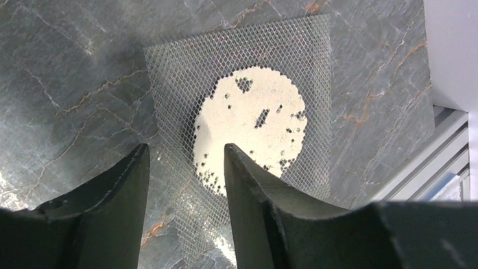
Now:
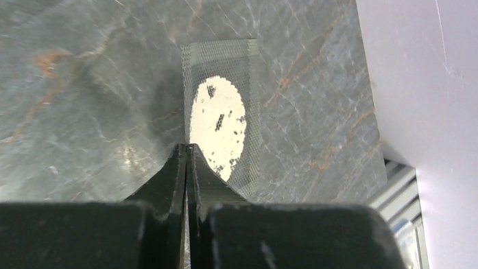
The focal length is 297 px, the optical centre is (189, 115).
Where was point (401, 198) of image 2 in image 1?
[449, 149]
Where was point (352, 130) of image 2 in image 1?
[397, 70]
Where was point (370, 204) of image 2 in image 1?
[413, 159]
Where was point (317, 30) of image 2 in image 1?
out of view
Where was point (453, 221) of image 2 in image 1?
out of view
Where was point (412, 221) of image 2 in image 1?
[459, 174]
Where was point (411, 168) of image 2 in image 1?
[463, 112]
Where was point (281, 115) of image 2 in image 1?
[309, 56]
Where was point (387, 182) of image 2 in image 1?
[435, 131]
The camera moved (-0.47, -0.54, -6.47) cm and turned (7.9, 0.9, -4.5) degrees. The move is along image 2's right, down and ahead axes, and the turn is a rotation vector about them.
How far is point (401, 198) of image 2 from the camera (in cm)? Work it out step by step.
Same point in image 1: (449, 149)
Lens distortion: small
Without the rotation = (449, 149) rotated by (-7.9, -0.9, 4.5) degrees = (443, 211)
Disparity in x = 443 - 401 = 42 px
Pixels from centre = 443 - 189 = 254 px
Depth = (focal length * move right - pixels from centre * move ahead) / disparity = (297 * (-0.47) - 254 * (-6.47)) / 42 = (-139.59 - (-1643.38)) / 42 = 1503.79 / 42 = 35.8 cm
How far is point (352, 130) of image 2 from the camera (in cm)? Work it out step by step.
Same point in image 1: (397, 70)
Lens distortion: small
Without the rotation = (397, 70) rotated by (-7.9, -0.9, 4.5) degrees = (390, 127)
Disparity in x = 390 - 352 = 38 px
Pixels from centre = 390 - 189 = 201 px
Depth = (focal length * move right - pixels from centre * move ahead) / disparity = (297 * (-0.47) - 201 * (-6.47)) / 38 = (-139.59 - (-1300.47)) / 38 = 1160.88 / 38 = 30.5 cm
